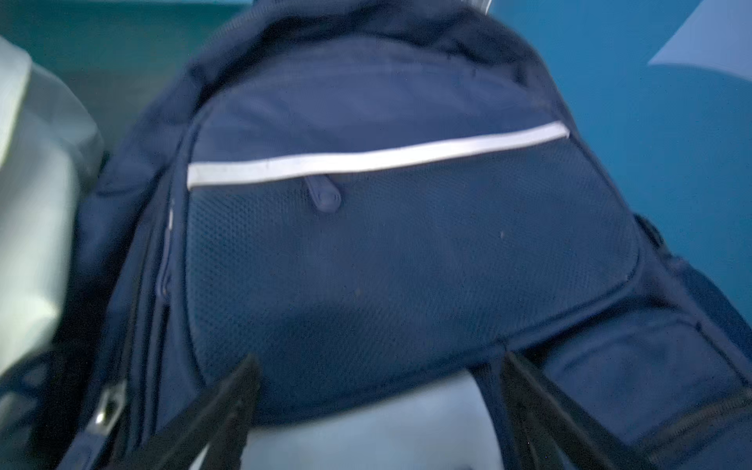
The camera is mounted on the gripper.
Please report the distance between the fingertips and the navy backpack at column 406, row 253. (in centimetres) Format: JSON
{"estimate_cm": 5.1}

